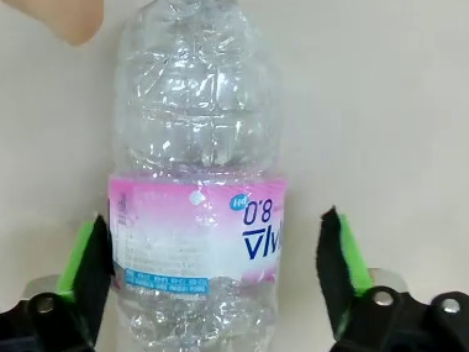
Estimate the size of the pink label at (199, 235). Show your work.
Actual span ≈ 5.1 cm
Edge pixels: (113, 234), (281, 237)
Span in the image = √((281 − 113)² + (237 − 234)²) = 168 px
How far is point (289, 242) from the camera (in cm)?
17.4
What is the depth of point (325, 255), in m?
0.135
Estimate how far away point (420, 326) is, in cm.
8.8
